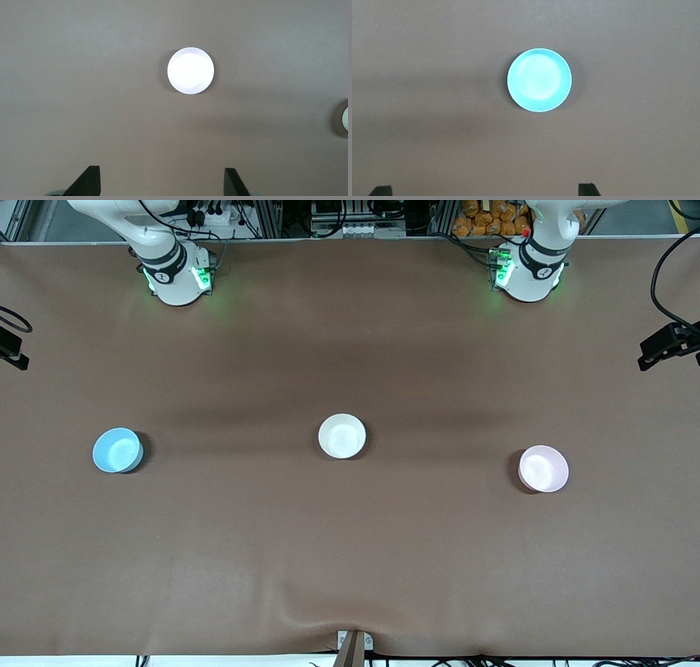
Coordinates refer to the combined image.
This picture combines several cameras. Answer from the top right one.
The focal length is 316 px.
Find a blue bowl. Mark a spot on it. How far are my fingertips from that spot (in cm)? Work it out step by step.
Where the fingertips would meet: pixel (486, 189), depth ≈ 16.4 cm
Blue bowl: pixel (539, 80), depth ≈ 62.3 cm
Forward = object depth - fingertip depth = 62.3 - 16.4 = 45.9 cm
Right of the fingertips ≈ 7.5 cm
Down from the fingertips ≈ -4.9 cm
Distance = √(forward² + right² + down²) = √(45.9² + 7.5² + (-4.9)²) = 46.8 cm
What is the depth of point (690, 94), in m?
0.626
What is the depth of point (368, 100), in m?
0.645
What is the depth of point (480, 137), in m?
0.650
